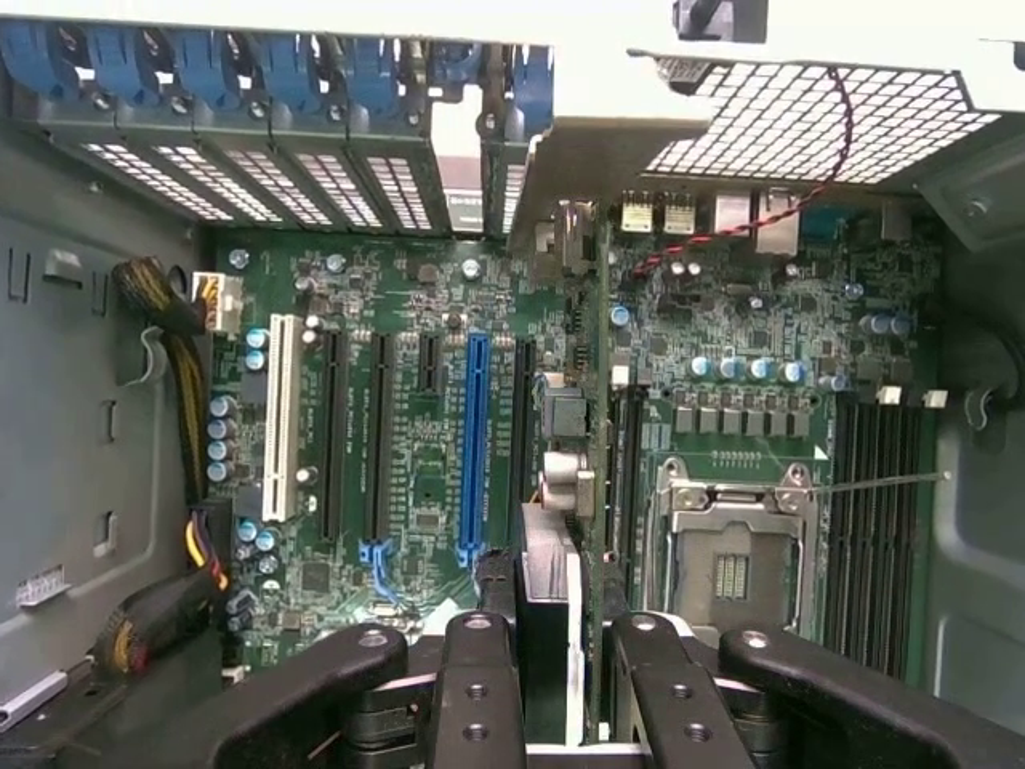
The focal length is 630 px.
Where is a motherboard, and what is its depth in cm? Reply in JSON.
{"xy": [389, 369], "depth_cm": 27.1}
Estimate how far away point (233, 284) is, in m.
0.26
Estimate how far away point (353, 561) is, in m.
0.27
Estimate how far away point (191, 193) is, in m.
0.22
